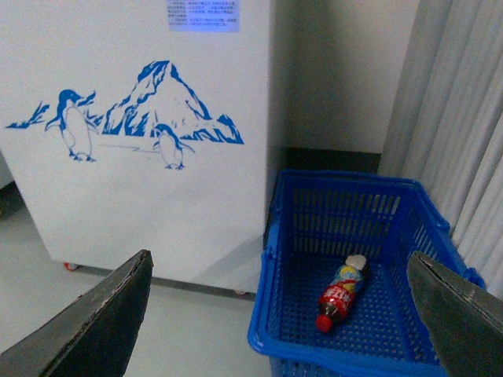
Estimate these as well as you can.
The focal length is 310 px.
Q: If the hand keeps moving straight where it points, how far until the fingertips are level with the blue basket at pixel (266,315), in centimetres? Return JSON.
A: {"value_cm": 21.7}
